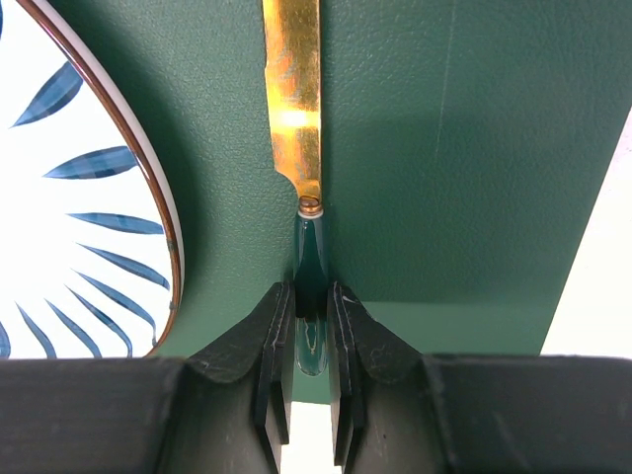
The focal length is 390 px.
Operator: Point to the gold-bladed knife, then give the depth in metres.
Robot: [295, 98], 0.11 m
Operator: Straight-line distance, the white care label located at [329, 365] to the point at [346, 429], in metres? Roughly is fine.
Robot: I don't see any white care label in this image.
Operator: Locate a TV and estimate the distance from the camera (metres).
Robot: The camera can't see the TV from here.
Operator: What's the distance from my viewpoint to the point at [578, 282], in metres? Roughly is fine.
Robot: Approx. 0.13 m.
